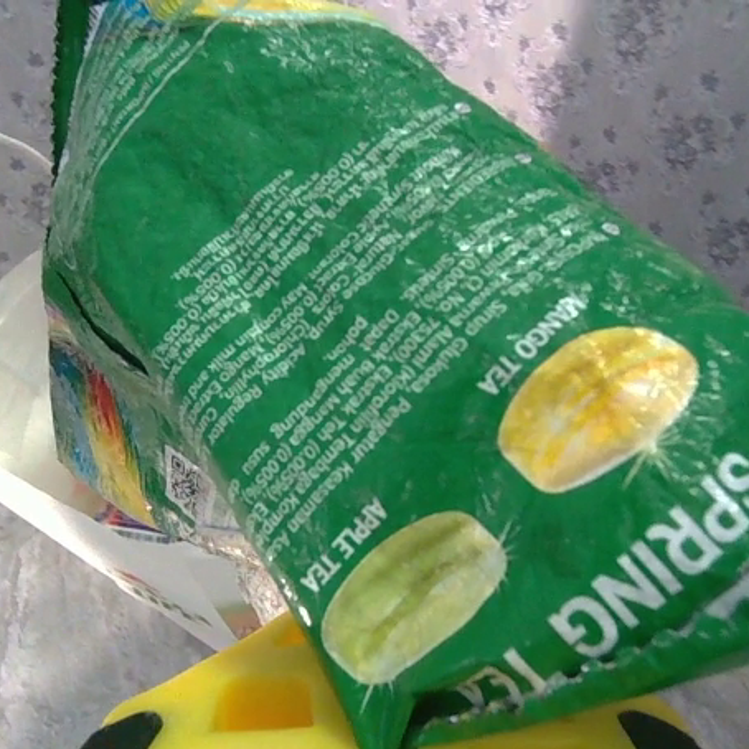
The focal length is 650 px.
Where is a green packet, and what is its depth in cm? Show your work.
Location: (396, 363)
Edges: (287, 603), (589, 193)
Span in the image = sqrt((589 - 287)**2 + (603 - 193)**2) = 509 px
True span ~ 5.5 cm
Distance = focal length * true span / span in the image = 650 * 5.5 / 509 = 7.0 cm
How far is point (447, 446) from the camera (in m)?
0.062
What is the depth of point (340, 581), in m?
0.063
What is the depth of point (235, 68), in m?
0.081
